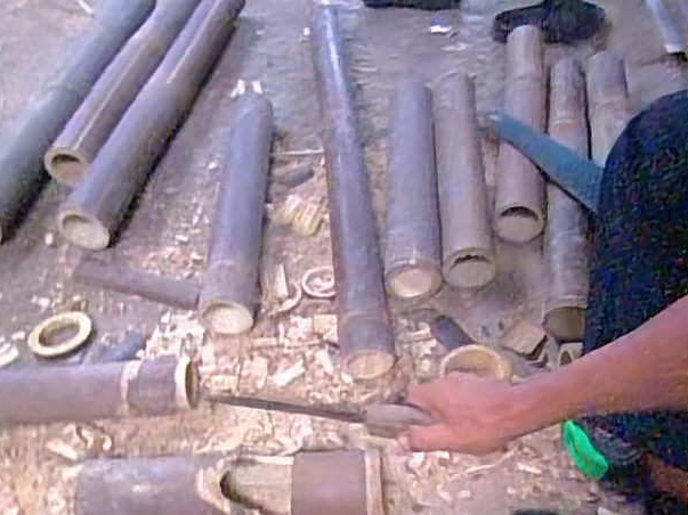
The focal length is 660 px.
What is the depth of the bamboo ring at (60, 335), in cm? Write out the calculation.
Opposite edges: (27, 335), (93, 335)
Real size ≈ 8.5 cm
Size in the image = 93 - 27 = 66 px
Distance from the camera = focal length × real size / size in the image = 660 × 8.5 / 66 = 85.0 cm
